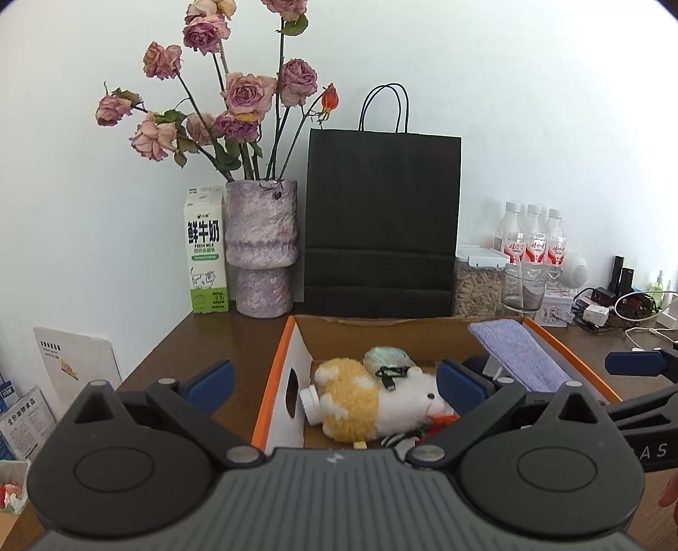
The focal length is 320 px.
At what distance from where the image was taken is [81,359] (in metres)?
0.741

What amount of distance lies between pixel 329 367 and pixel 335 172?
321 millimetres

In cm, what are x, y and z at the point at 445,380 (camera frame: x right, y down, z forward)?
(4.7, 4.1, 12.6)

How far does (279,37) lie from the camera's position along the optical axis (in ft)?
1.655

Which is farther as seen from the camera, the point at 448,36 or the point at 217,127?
the point at 448,36

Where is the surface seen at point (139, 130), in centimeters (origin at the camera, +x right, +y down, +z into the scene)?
(-28.4, -22.1, 35.2)

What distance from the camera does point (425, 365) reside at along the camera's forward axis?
412 millimetres

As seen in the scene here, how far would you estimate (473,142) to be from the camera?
56.5cm

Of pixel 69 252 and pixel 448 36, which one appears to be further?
pixel 69 252

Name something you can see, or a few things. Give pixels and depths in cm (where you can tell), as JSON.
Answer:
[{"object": "milk carton", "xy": [206, 254], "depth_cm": 54.3}, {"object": "black cable", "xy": [392, 375]}, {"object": "yellow-and-white plush toy", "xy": [365, 399], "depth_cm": 26.3}, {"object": "white-capped bottle", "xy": [312, 405], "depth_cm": 28.1}, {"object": "purple cloth", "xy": [517, 352], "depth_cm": 26.3}, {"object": "orange-rimmed cardboard box", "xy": [276, 373], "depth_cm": 26.9}]

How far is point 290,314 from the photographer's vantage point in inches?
22.82

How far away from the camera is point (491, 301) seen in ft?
1.787

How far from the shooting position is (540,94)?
51.9 cm

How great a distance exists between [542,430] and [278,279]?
521 mm

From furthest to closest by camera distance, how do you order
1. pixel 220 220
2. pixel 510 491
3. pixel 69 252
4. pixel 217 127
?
1. pixel 69 252
2. pixel 220 220
3. pixel 217 127
4. pixel 510 491

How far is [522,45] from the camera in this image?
0.483 metres

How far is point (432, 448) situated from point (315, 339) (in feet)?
1.142

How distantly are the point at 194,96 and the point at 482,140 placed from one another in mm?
617
